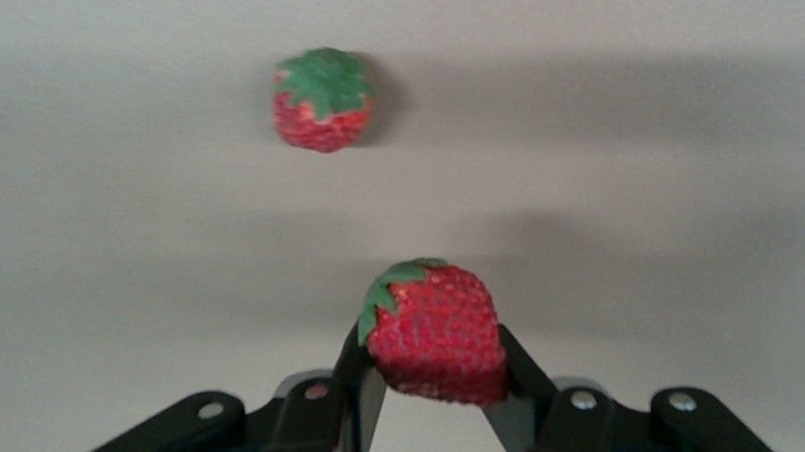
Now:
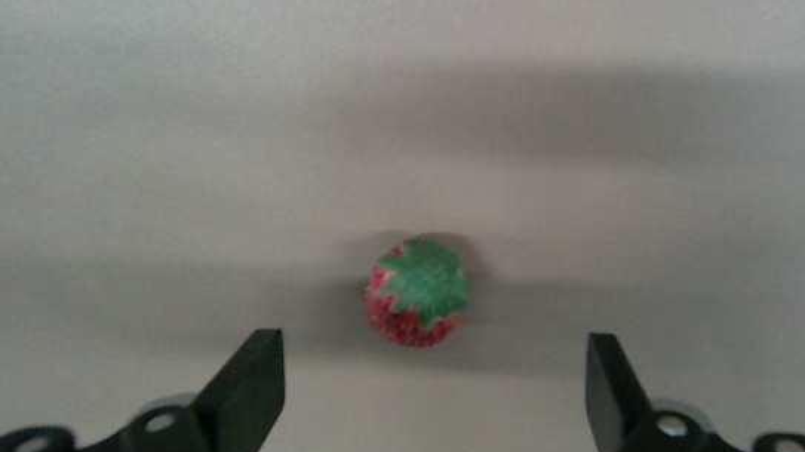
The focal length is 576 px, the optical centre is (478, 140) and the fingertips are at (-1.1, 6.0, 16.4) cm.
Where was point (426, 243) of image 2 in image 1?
[324, 48]
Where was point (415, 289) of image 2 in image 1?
[308, 82]
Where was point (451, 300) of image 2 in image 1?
[347, 96]
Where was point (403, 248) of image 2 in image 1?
[303, 53]
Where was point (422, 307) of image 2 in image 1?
[316, 100]
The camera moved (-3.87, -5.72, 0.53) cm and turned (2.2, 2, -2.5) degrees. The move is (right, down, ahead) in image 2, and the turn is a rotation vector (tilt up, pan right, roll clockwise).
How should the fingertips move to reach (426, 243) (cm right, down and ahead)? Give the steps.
In image 1: (324, 48)
Lens distortion: small
Corrected for the turn = (324, 48) rotated by (-2.2, -2, 2.5) degrees = (307, 63)
Parallax in y = 63 - 243 = -180 px
Pixels from centre = 63 - 140 = -77 px
Depth = (focal length * move down - pixels from centre * move ahead) / parallax = (576 * (-5.72) - (-77) * 0.53) / (-180) = (-3294.72 - (-40.81)) / (-180) = -3253.91 / (-180) = 18.1 cm
Right of the camera = (x - centre x) * depth / focal length = (426 - 478) * 18.1 / 576 = -1.6 cm
Down from the camera = (y - centre y) * depth / focal length = (243 - 140) * 18.1 / 576 = 3.2 cm
Offset = (right, down, depth) - fingertips = (-1.6, 3.2, 18.1) - (-1.1, 6.0, 16.4) = (-0.5, -2.8, 1.7) cm
Between the fingers? no
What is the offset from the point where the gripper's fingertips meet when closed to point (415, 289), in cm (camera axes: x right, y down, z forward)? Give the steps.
In image 1: (308, 82)
Lens distortion: small
Corrected for the turn = (308, 82) rotated by (-2.2, -2, 2.5) degrees = (289, 96)
Parallax in y = 96 - 289 = -193 px
Pixels from centre = 96 - 140 = -44 px
Depth = (focal length * move down - pixels from centre * move ahead) / parallax = (576 * (-5.72) - (-44) * 0.53) / (-193) = (-3294.72 - (-23.32)) / (-193) = -3271.4 / (-193) = 17.0 cm
Right of the camera = (x - centre x) * depth / focal length = (415 - 478) * 17.0 / 576 = -1.9 cm
Down from the camera = (y - centre y) * depth / focal length = (289 - 140) * 17.0 / 576 = 4.4 cm
Offset = (right, down, depth) - fingertips = (-1.9, 4.4, 17.0) - (-1.1, 6.0, 16.4) = (-0.8, -1.6, 0.6) cm
Between the fingers? maybe
